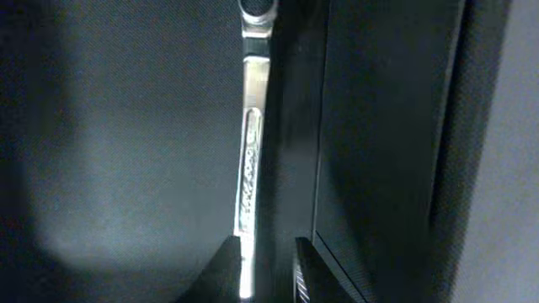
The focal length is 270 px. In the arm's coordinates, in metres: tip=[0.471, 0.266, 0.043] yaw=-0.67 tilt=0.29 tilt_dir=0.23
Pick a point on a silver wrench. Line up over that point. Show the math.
Silver wrench: at (255, 55)
Where the gripper would land: (252, 206)
Gap right in the picture ≈ 0.001 m
Gap up in the picture ≈ 0.068 m
Picture right, in the arm's axes = (cos(yaw), sin(yaw)) = (cos(-0.67), sin(-0.67)) = (0.784, -0.621)
Picture up, in the arm's axes = (-sin(yaw), cos(yaw)) = (0.621, 0.784)
Move = gap right · picture right + gap up · picture up = 0.001 · (0.784, -0.621) + 0.068 · (0.621, 0.784) = (0.043, 0.053) m
Goal = tip + move = (0.471, 0.266) + (0.043, 0.053) = (0.514, 0.319) m
Distance to move = √(0.043² + 0.053²) = 0.068 m
Lined up before moving (within 0.02 m)? 0.068 ≥ 0.02, so no
